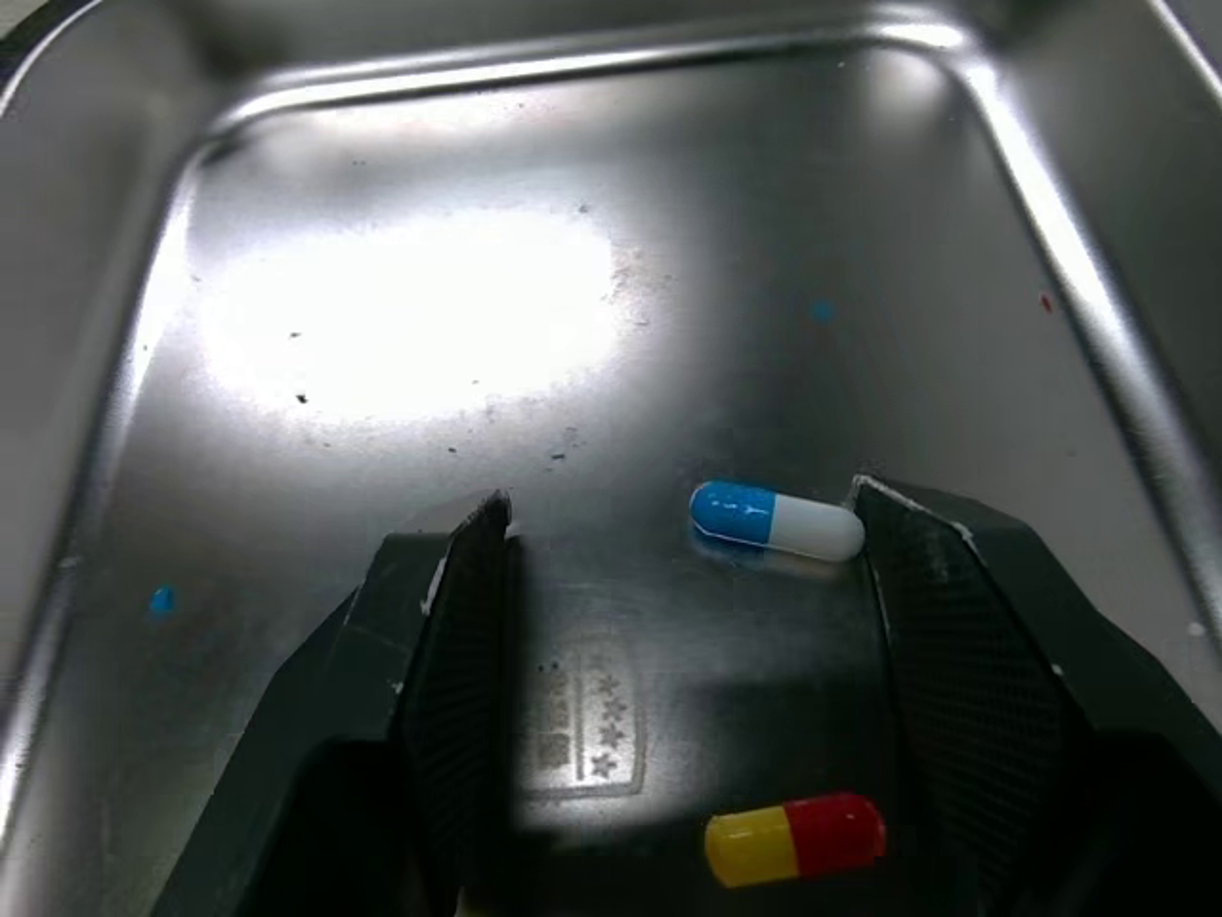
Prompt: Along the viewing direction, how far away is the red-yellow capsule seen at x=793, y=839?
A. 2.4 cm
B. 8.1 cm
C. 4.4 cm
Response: B

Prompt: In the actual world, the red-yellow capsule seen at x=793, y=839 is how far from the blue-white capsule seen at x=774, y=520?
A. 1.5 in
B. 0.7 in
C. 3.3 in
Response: A

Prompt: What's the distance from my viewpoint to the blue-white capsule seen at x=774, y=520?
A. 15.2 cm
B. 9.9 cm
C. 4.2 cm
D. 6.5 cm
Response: B

